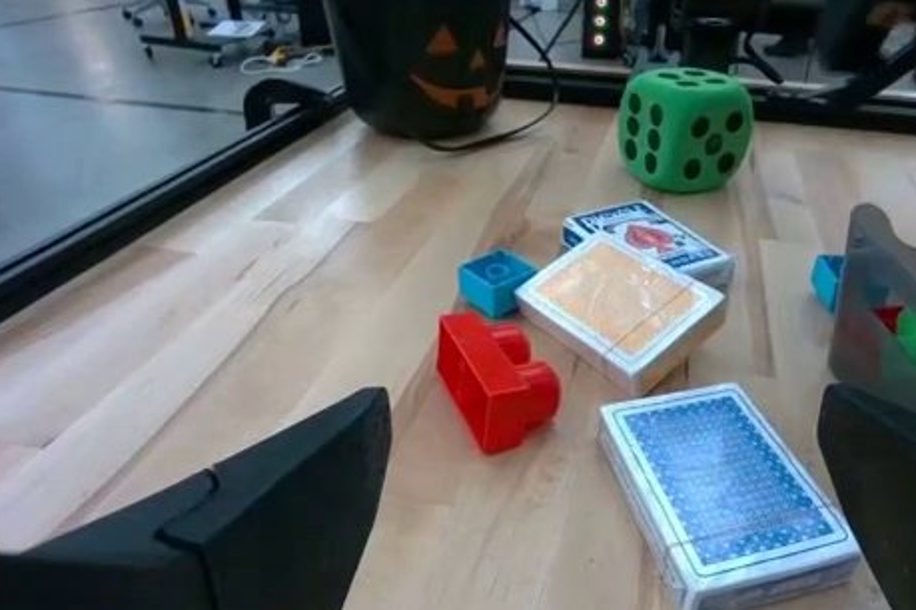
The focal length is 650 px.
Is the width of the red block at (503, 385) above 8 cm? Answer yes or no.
No
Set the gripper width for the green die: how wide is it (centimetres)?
10.5
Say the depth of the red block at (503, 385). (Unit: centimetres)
27.3
